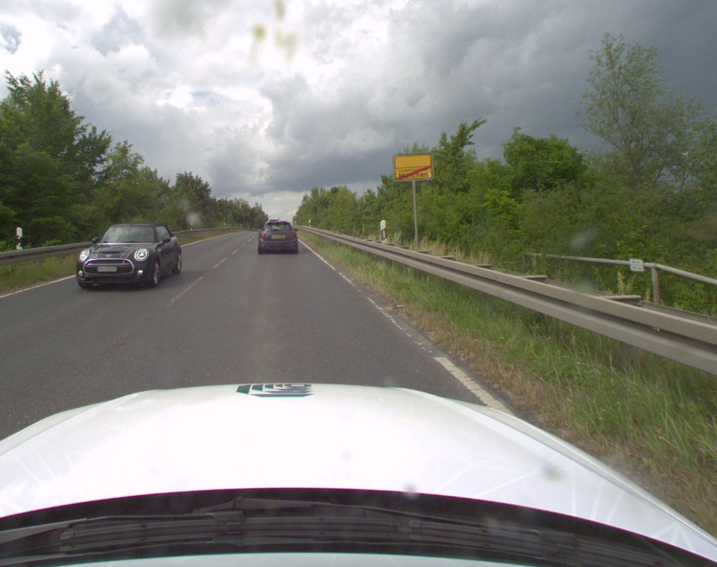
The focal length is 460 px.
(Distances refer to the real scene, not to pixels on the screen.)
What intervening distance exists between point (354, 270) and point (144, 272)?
519 cm

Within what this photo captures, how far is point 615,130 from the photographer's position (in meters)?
16.2

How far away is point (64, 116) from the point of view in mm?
20584

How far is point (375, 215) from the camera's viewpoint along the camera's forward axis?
97.1 feet

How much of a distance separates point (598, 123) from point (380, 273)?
471 inches

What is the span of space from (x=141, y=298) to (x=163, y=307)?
3.85ft

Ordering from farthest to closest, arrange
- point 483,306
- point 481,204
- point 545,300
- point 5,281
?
point 481,204
point 5,281
point 483,306
point 545,300

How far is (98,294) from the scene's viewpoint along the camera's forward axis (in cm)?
846

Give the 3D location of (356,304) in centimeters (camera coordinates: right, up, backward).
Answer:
(-9, -33, -801)

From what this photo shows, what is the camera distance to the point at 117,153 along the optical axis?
30.5 meters

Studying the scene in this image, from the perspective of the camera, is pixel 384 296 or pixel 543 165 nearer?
pixel 384 296

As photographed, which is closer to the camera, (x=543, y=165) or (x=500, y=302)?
(x=500, y=302)

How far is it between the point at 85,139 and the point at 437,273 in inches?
715

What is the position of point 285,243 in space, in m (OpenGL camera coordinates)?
(-3.04, 1.60, -18.53)

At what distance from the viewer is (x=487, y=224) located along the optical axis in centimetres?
1382

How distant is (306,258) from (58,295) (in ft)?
30.8

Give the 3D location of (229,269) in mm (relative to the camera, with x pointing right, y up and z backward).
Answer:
(-3679, 348, -12612)

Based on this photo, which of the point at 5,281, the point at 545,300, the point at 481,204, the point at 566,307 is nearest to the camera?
the point at 566,307

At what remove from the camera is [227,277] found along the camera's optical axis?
11160 mm

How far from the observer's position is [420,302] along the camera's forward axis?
294 inches

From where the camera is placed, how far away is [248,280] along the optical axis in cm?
1093

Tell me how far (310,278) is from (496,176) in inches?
304

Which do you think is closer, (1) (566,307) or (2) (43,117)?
(1) (566,307)
